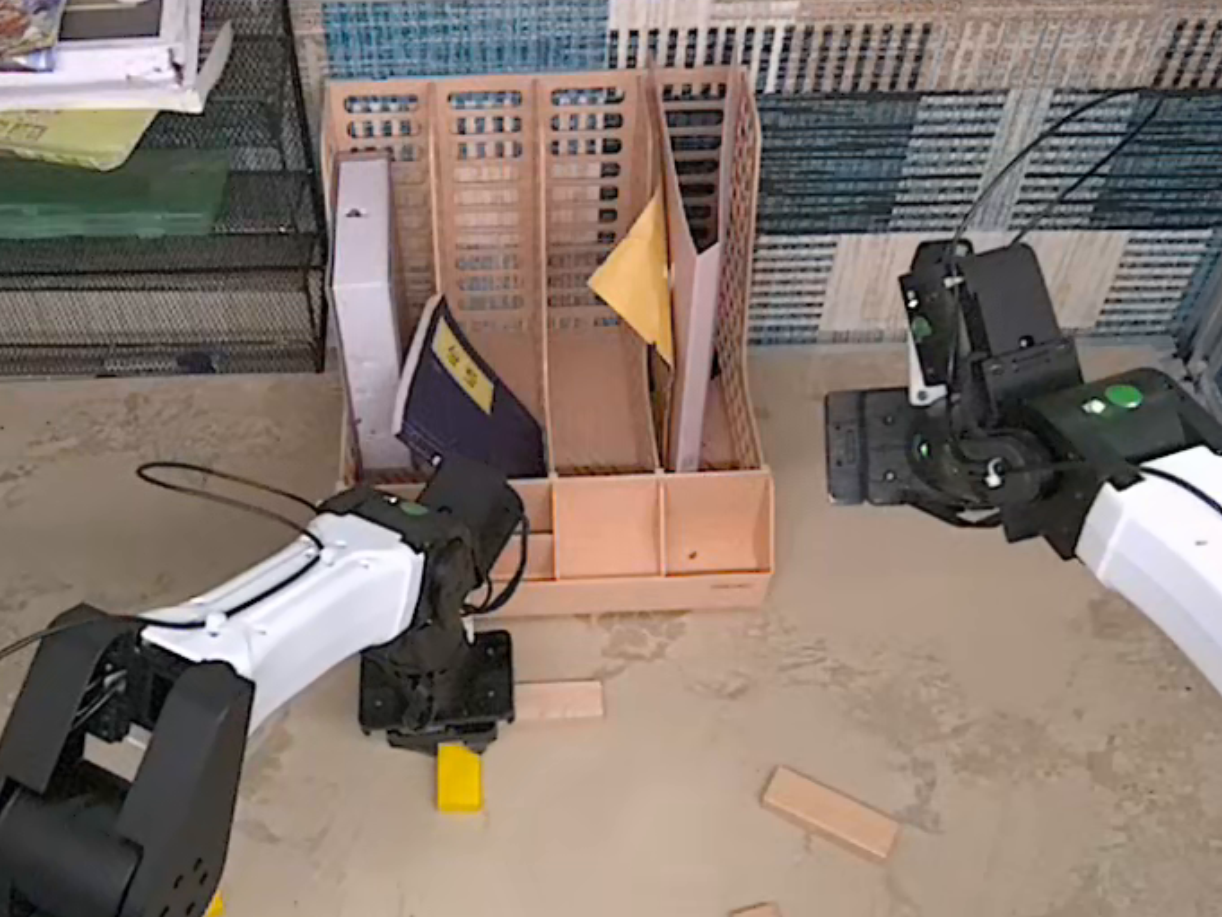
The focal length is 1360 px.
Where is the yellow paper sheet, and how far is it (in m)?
(634, 277), 0.923 m
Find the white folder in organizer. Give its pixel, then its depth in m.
(366, 275), 0.993 m
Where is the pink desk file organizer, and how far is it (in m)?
(603, 268), 0.922 m
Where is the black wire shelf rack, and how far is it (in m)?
(255, 289), 1.029 m
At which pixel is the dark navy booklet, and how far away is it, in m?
(447, 383), 1.050 m
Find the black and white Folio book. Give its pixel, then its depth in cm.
(137, 42), 81.0 cm
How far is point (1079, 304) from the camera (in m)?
1.245
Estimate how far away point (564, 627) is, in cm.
105.1
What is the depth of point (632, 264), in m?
0.923
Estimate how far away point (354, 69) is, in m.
1.044
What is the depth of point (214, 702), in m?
0.547
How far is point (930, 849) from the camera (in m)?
0.934
